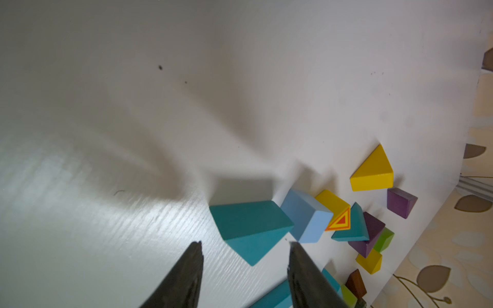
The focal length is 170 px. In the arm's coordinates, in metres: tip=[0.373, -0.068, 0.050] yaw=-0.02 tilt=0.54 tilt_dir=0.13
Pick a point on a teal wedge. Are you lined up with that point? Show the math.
Teal wedge: at (250, 229)
Going straight down, the gripper lands at: (239, 240)
Offset right in the image ~ 0.010 m
Offset up in the image ~ 0.000 m
Image right, in the arm's axes = (cos(yaw), sin(yaw)) = (cos(-0.02), sin(-0.02)) = (1.000, -0.020)
Image up, in the arm's axes = (-sin(yaw), cos(yaw)) = (0.020, 1.000)
Move = offset right * image right + offset up * image up = 0.010 * (1.000, -0.020) + 0.000 * (0.020, 1.000) = (0.010, 0.000) m
Goal = tip + move = (0.373, -0.068) + (0.010, 0.000) = (0.383, -0.068) m
Distance to move = sqrt(0.010**2 + 0.000**2) = 0.010 m
Lined up (within 0.02 m)? 0.010 < 0.02, so yes
